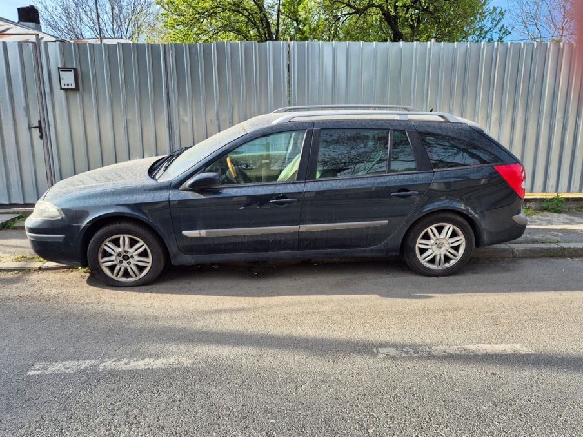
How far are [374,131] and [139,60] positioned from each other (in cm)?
436

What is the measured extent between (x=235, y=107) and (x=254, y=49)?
0.99m

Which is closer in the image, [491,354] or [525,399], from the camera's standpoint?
[525,399]

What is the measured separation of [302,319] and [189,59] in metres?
5.08

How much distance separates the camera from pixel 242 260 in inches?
185

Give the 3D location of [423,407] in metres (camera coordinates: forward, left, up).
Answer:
(2.69, -0.80, -1.14)

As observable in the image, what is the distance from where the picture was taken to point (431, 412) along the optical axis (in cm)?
264

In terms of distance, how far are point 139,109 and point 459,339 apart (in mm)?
5975

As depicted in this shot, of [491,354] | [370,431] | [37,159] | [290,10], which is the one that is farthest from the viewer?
[290,10]

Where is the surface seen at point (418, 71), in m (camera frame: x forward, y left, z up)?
(7.56, -2.15, 2.50)

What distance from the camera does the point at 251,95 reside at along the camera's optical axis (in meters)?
7.38

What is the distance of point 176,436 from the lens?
2422 millimetres

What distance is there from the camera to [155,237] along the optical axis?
14.9 ft

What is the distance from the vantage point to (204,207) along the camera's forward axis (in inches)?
176

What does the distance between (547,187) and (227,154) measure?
20.7 ft

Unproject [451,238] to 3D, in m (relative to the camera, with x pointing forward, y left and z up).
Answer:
(4.89, -1.75, -0.22)

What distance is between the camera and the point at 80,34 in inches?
1388

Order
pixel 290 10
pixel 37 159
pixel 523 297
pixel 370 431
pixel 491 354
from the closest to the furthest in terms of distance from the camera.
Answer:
1. pixel 370 431
2. pixel 491 354
3. pixel 523 297
4. pixel 37 159
5. pixel 290 10

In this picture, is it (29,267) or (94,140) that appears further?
(94,140)

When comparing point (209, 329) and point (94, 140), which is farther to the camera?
point (94, 140)

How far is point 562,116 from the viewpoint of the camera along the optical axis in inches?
308

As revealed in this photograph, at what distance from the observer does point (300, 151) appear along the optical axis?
4.65 metres

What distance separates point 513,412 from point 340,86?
234 inches
